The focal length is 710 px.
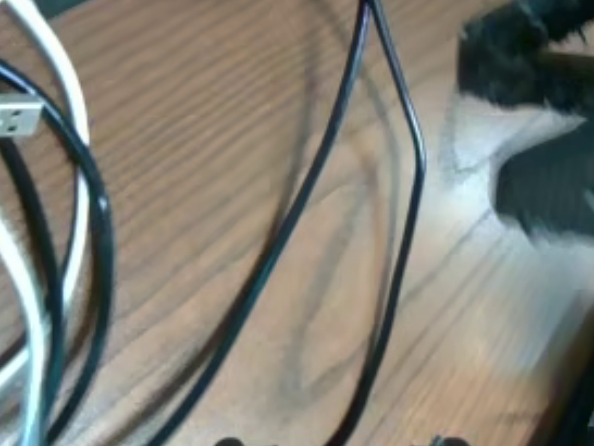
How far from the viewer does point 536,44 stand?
0.137 m

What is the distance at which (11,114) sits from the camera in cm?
19.4

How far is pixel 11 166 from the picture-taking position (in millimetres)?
198

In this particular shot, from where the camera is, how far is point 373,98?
0.306 m

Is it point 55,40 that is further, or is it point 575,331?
point 575,331

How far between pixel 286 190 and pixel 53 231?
9.2cm

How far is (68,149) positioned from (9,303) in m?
0.047

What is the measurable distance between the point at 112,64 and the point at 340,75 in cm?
10.4

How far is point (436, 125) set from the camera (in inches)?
13.26

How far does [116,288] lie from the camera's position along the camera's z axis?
22.0cm

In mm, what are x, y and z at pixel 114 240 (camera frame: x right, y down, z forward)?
(-55, 5, 219)

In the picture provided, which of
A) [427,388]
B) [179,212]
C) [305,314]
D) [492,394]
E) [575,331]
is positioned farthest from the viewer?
[575,331]

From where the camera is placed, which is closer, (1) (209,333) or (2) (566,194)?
(2) (566,194)

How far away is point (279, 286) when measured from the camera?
264mm

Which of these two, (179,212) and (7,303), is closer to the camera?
(7,303)

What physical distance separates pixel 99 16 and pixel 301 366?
142 millimetres

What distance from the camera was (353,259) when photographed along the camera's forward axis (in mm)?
294

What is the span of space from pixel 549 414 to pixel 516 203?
1.075ft

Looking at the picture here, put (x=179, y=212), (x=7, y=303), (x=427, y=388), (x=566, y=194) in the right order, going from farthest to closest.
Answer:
(x=427, y=388)
(x=179, y=212)
(x=7, y=303)
(x=566, y=194)

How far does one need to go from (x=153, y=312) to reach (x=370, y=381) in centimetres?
11.0

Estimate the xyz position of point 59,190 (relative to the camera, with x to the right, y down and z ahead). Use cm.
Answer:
(-6.8, -0.9, 20.9)

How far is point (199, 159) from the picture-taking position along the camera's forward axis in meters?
0.243

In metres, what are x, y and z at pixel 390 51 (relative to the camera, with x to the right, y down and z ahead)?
(0.041, -0.075, 0.308)
